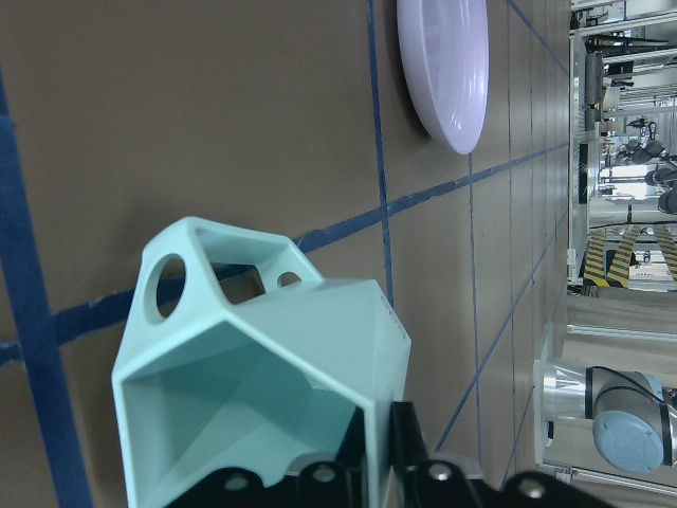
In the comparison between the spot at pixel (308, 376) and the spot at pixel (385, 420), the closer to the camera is the spot at pixel (385, 420).
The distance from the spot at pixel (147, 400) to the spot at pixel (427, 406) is 0.330 m.
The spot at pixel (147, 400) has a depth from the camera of 0.151 m.
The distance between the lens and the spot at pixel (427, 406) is 0.437 m.
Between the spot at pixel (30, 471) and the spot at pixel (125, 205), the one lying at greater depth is the spot at pixel (125, 205).
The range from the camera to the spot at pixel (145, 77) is 0.165 m.
